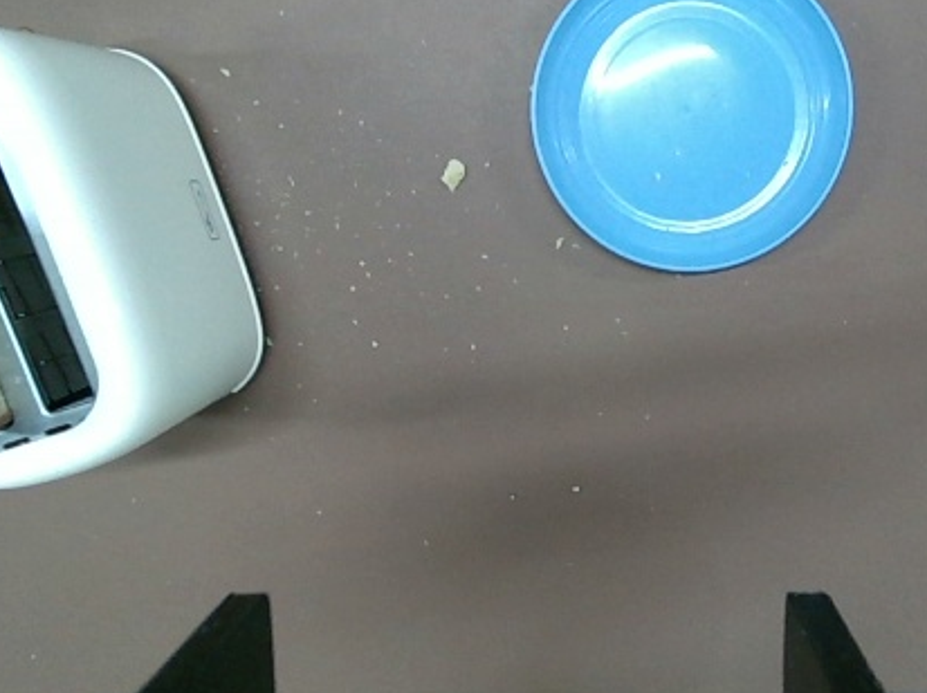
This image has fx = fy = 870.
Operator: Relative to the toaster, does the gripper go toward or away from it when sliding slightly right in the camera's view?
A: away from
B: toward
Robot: A
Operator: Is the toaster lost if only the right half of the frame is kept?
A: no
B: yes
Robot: B
